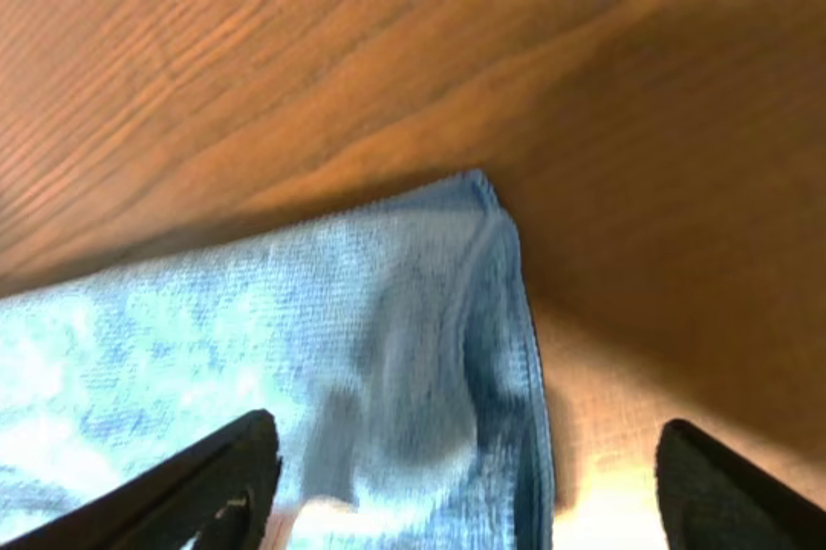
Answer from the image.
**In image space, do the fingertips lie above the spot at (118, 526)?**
yes

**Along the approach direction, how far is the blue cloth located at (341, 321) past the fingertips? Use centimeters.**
4.0

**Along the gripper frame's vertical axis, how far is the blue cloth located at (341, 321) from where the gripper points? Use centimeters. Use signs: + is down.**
-0.6

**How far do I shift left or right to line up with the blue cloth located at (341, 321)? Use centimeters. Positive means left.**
3.2

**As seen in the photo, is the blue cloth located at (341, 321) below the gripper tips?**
no

